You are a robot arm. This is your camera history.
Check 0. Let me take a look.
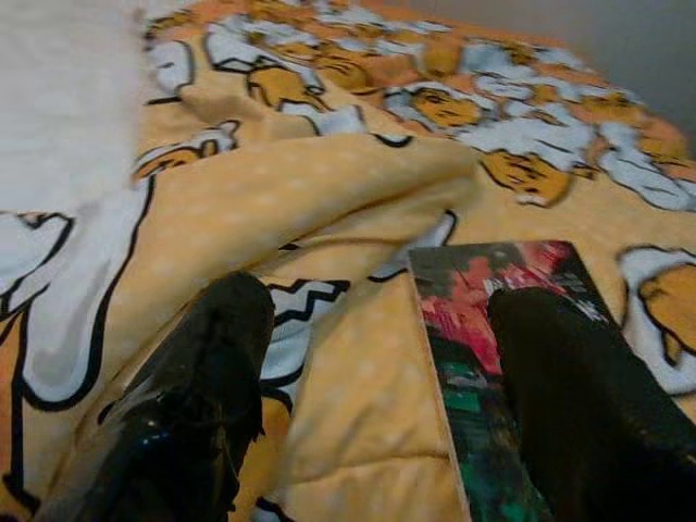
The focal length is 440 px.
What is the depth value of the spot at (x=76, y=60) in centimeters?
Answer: 62.0 centimeters.
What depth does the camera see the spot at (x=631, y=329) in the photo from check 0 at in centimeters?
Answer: 32.6 centimeters.
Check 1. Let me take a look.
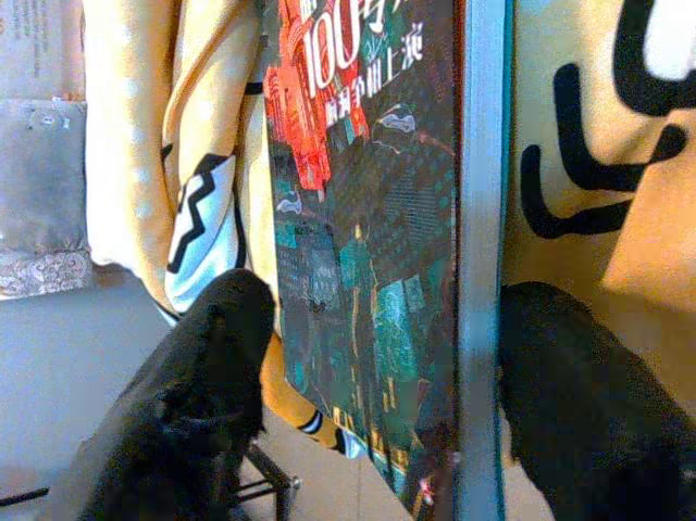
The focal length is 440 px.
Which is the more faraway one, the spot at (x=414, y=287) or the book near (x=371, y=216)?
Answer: The book near (x=371, y=216).
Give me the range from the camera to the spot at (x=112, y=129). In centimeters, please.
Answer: 23.8 centimeters.
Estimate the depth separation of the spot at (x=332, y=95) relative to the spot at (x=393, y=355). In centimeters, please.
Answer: 2.4 centimeters.
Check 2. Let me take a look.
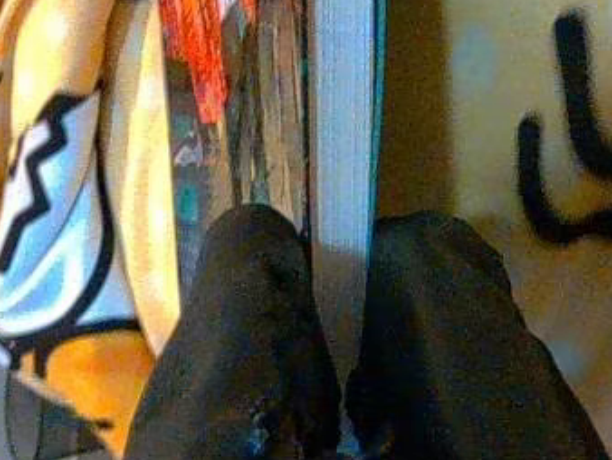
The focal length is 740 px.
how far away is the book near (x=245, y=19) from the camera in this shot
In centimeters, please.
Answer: 12.2 centimeters.
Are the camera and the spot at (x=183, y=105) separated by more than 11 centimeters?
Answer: Yes.
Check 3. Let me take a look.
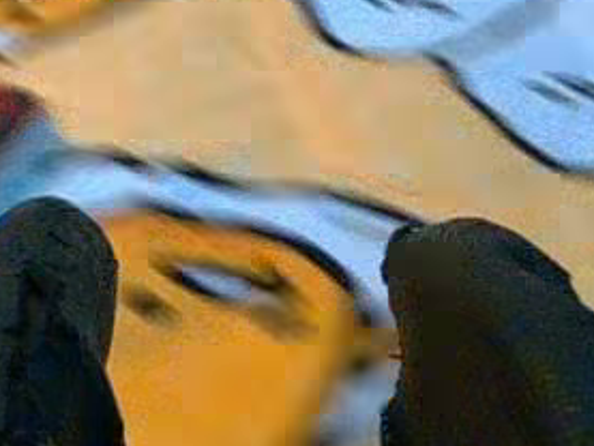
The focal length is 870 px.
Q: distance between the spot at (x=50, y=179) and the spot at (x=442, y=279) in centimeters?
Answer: 22.8 centimeters.
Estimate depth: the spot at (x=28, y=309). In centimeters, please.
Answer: 7.4 centimeters.
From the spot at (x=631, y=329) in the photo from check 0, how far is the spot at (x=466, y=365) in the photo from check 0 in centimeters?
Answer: 13.7 centimeters.
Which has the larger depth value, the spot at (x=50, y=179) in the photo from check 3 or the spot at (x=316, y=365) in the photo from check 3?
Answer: The spot at (x=50, y=179) in the photo from check 3.
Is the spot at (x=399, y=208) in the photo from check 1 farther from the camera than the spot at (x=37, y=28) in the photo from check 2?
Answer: No.
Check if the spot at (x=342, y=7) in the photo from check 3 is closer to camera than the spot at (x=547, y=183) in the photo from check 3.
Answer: No.
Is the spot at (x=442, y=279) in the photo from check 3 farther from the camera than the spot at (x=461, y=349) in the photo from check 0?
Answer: No.
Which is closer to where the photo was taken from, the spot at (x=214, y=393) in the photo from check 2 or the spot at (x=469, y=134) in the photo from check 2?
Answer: The spot at (x=214, y=393) in the photo from check 2.
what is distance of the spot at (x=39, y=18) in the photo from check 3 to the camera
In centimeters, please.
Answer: 38.4 centimeters.
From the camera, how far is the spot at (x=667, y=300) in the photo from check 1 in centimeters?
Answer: 7.6 centimeters.
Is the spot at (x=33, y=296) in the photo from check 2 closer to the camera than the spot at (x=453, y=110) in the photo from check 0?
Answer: Yes.
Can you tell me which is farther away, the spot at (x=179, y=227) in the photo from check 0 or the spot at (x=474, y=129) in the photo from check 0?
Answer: The spot at (x=474, y=129) in the photo from check 0.
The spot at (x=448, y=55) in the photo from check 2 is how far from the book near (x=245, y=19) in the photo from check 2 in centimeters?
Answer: 3.6 centimeters.
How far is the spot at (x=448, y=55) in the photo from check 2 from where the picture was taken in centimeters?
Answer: 10.8 centimeters.
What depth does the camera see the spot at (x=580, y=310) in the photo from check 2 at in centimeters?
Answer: 10.3 centimeters.
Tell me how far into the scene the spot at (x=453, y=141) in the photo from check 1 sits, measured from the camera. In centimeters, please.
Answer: 8.5 centimeters.
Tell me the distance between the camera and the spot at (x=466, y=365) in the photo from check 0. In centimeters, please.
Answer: 29.4 centimeters.
